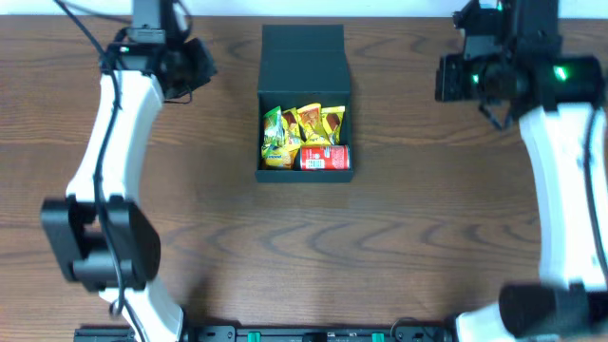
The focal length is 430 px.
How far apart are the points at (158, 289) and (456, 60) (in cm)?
52.0
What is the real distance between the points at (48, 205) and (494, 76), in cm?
52.5
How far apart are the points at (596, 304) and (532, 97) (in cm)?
22.4
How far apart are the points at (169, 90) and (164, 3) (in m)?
0.164
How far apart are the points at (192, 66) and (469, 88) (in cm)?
42.7
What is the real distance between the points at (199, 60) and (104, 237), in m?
0.354
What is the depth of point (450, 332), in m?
0.699
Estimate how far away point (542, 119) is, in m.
0.432
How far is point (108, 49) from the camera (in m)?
0.558
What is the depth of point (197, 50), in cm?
72.2
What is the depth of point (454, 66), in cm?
60.1
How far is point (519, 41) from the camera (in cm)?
48.5
